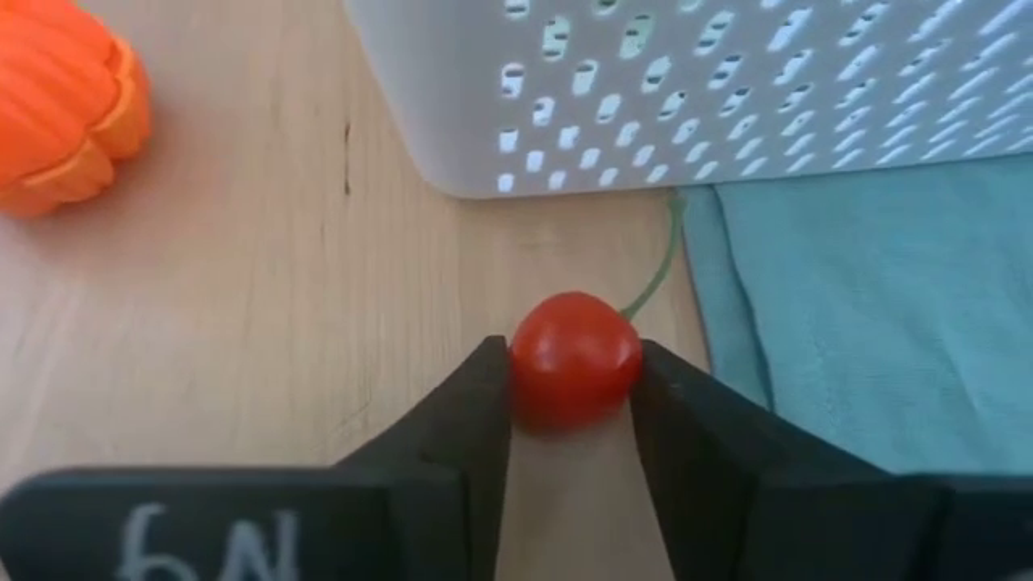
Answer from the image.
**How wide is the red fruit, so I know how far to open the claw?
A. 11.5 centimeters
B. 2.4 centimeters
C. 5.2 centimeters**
B.

